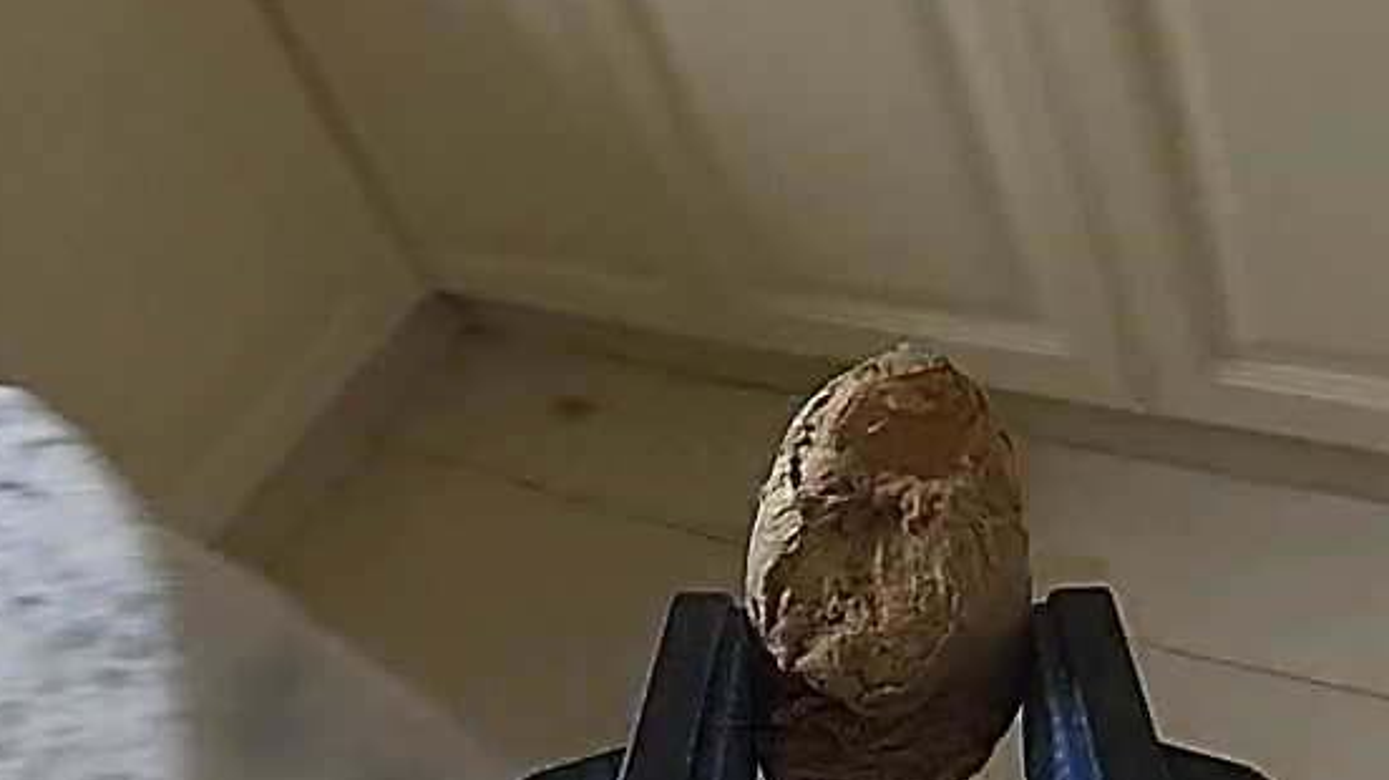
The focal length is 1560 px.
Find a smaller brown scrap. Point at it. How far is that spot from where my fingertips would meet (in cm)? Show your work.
Where the fingertips would meet: pixel (883, 662), depth: about 12.9 cm
Smaller brown scrap: pixel (884, 574), depth: about 11.6 cm
Forward = object depth - fingertip depth = 11.6 - 12.9 = -1.3 cm
Right of the fingertips: about 0.0 cm
Down from the fingertips: about -1.1 cm
Total distance = sqrt(forward^2 + right^2 + down^2) = sqrt((-1.3)^2 + 0.0^2 + (-1.1)^2) = 1.7 cm
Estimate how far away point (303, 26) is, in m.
1.320
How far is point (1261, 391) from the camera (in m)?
1.051
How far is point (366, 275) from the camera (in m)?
1.450
